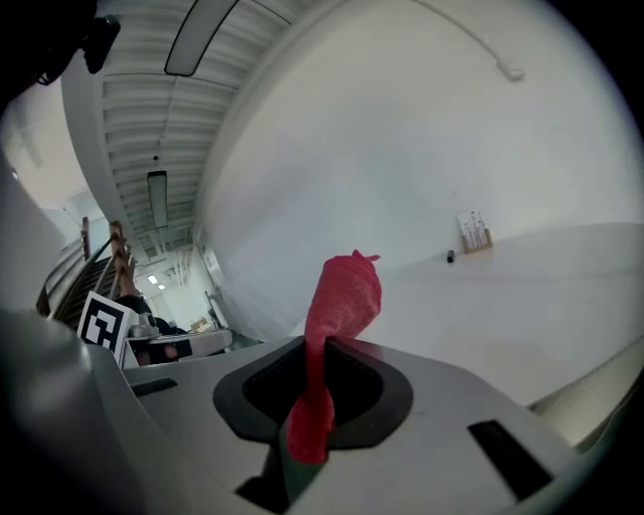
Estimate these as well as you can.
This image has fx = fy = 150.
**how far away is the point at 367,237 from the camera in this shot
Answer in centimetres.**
It's 65.9 cm away.

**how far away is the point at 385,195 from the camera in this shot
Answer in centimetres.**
It's 55.4 cm away.

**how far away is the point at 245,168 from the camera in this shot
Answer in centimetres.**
It's 96.9 cm away.

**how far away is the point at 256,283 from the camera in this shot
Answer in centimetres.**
It's 138.4 cm away.

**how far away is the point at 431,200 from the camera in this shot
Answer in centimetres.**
It's 46.5 cm away.

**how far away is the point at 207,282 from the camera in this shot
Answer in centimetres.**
It's 255.2 cm away.

